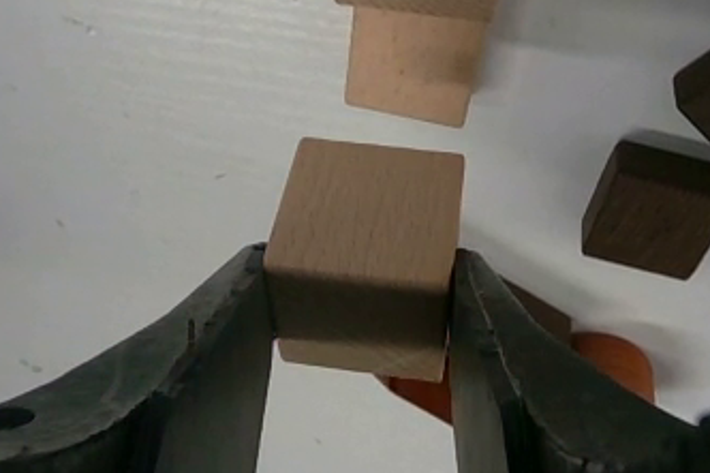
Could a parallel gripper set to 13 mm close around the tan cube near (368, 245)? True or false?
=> false
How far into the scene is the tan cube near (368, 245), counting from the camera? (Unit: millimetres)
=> about 135 mm
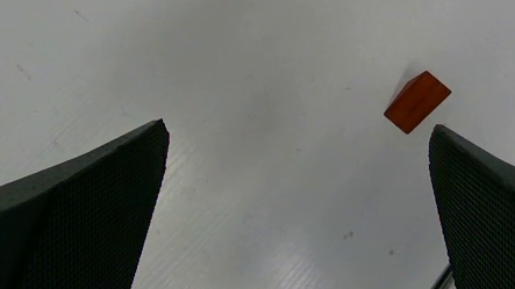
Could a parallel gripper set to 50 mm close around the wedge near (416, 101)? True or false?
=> true
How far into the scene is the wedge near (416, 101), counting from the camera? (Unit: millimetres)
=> about 401 mm
